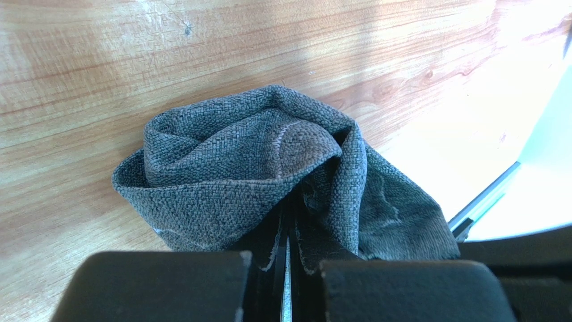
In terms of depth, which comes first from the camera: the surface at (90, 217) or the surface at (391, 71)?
surface at (90, 217)
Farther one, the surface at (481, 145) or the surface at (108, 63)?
surface at (481, 145)
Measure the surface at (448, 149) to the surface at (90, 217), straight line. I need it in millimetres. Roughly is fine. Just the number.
295
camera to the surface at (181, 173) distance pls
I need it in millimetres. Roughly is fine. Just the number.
91
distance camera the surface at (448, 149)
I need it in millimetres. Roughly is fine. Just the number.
286
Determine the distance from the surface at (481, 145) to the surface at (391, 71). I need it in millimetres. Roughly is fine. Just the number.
254
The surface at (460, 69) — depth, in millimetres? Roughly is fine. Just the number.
220
